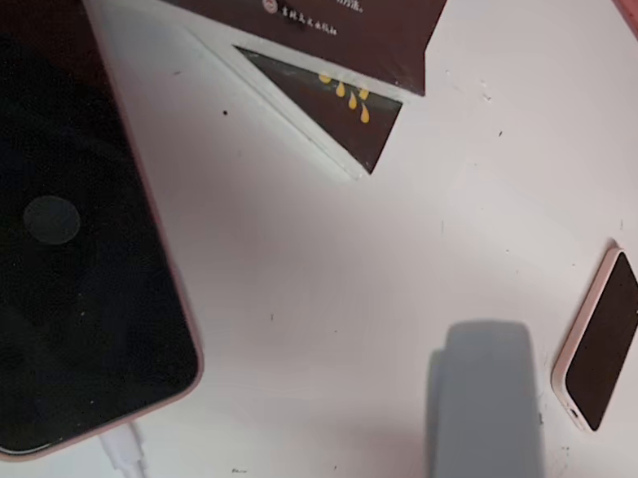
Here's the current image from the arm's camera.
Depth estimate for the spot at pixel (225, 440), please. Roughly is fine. 25cm
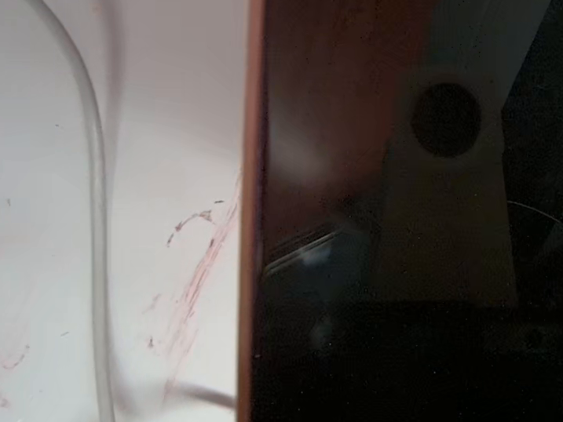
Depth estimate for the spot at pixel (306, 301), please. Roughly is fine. 9cm
